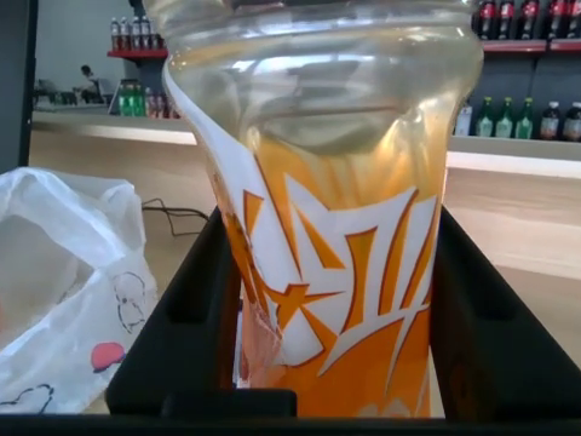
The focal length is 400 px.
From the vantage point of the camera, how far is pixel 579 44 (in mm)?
1425

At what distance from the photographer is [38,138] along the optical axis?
2.626 ft

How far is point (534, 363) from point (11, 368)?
0.353m

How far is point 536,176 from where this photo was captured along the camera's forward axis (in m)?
0.468

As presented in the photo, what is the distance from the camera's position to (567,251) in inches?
19.26

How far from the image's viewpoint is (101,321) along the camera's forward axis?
32.9 cm

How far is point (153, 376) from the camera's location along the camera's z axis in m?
0.067

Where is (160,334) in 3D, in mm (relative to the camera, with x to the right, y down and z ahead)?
(-24, 22, 75)

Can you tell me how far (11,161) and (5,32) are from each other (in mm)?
180

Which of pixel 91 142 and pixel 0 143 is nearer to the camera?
pixel 0 143

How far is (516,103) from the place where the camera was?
1.769 meters

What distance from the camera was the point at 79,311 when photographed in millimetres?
328

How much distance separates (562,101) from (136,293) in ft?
6.404

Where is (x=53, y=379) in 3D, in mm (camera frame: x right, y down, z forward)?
(-178, 121, 300)

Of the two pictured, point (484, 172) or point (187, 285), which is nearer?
point (187, 285)

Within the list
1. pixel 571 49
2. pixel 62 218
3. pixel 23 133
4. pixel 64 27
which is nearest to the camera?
pixel 62 218

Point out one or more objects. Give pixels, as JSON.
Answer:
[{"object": "orange drink bottle", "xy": [329, 230]}]

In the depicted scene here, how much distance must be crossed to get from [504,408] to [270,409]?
0.122ft
